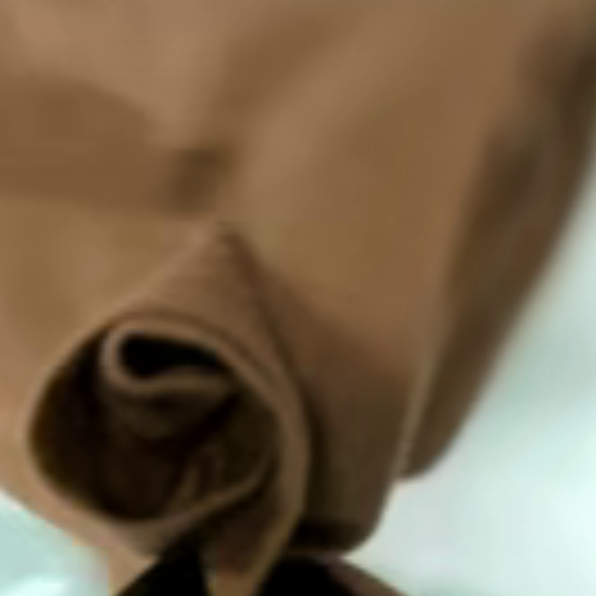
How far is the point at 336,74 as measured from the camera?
0.776 ft

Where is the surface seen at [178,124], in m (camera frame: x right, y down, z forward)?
(-0.030, -0.043, 0.258)

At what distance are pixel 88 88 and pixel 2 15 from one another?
0.03 metres

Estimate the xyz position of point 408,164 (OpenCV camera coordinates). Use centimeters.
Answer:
(2.4, -3.0, 23.4)

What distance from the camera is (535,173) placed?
22.8 cm

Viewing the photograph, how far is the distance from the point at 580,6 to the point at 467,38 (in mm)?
24

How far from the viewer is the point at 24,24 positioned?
269 mm

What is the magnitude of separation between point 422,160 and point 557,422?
2.73 inches

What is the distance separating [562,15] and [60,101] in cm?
12.9

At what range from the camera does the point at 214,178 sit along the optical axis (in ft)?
0.85

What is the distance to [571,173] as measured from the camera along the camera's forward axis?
0.23 meters

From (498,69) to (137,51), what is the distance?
3.50 inches

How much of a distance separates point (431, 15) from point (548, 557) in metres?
0.14

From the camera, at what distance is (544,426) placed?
0.815ft

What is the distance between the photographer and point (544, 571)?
26.5 cm

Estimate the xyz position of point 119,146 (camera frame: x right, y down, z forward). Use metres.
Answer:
(-0.046, -0.039, 0.269)

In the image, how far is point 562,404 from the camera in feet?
0.80

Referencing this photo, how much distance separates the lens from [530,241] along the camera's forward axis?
23.6 centimetres
